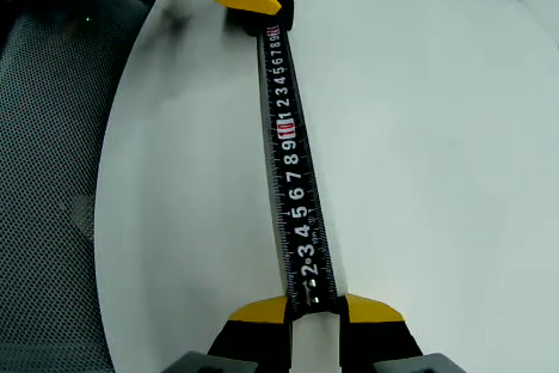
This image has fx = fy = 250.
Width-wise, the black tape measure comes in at 2.3 centimetres.
